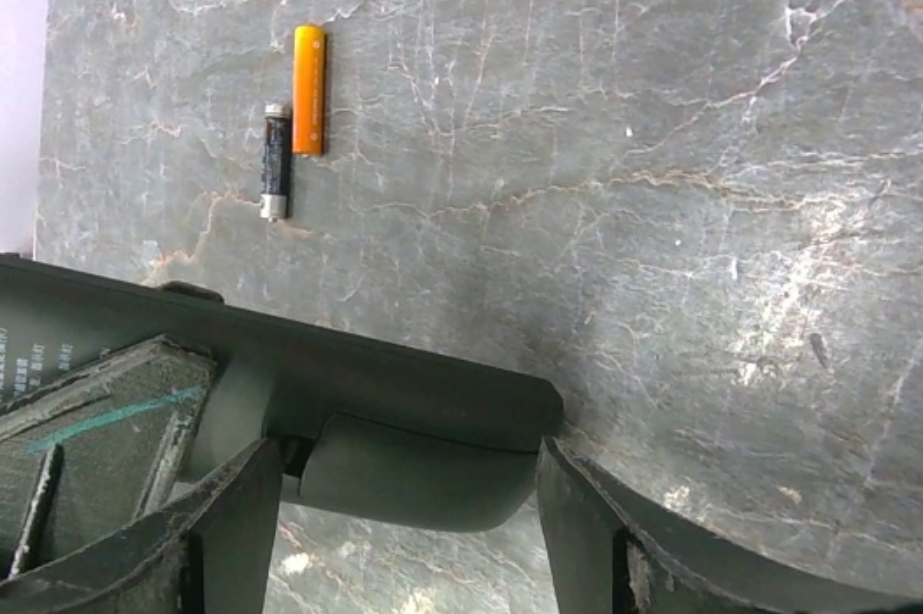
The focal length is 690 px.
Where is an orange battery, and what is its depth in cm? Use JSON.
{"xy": [307, 141], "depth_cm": 24.0}
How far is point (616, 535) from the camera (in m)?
0.092
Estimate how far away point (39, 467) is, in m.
0.140
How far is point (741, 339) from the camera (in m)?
0.145
